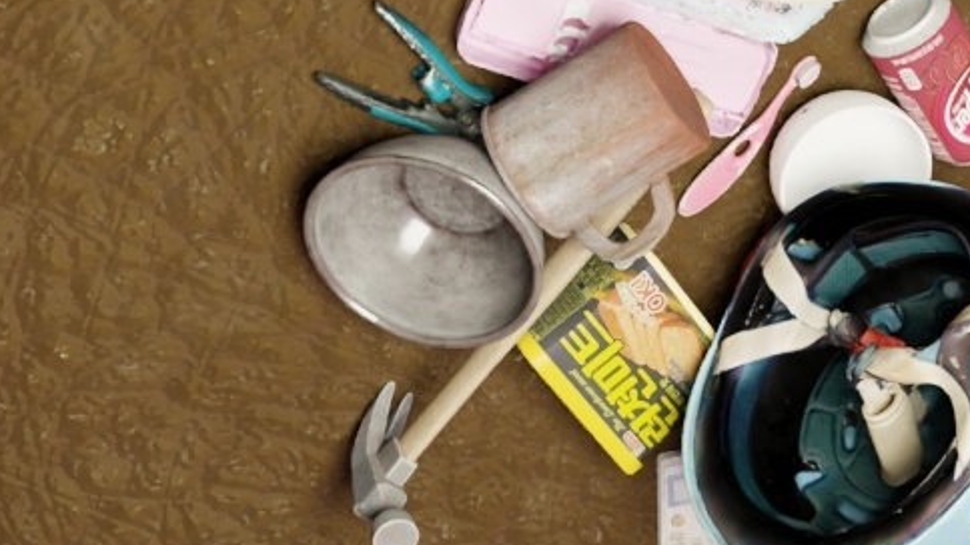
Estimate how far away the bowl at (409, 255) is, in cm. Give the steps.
Edges: (303, 242), (544, 242)
True size across the view ≈ 14.3 cm
Size in the image = 544 − 303 = 241 px
Focal length ≈ 1840 px
Depth = focal length × true size ÷ size in the image = 1840 × 14.3 ÷ 241 = 109.2 cm
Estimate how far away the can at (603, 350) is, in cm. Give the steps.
Edges: (568, 284), (683, 417)
True size across the view ≈ 11.3 cm
Size in the image = √((683 − 568)² + (417 − 284)²) = 176 px
Depth = focal length × true size ÷ size in the image = 1840 × 11.3 ÷ 176 = 118.1 cm
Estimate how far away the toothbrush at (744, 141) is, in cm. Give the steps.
Edges: (820, 63), (682, 216)
True size across the view ≈ 13.5 cm
Size in the image = √((820 − 682)² + (216 − 63)²) = 206 px
Depth = focal length × true size ÷ size in the image = 1840 × 13.5 ÷ 206 = 120.6 cm
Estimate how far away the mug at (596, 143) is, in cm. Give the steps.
Edges: (522, 210), (695, 94)
True size across the view ≈ 12.1 cm
Size in the image = √((695 − 522)² + (210 − 94)²) = 208 px
Depth = focal length × true size ÷ size in the image = 1840 × 12.1 ÷ 208 = 107.0 cm
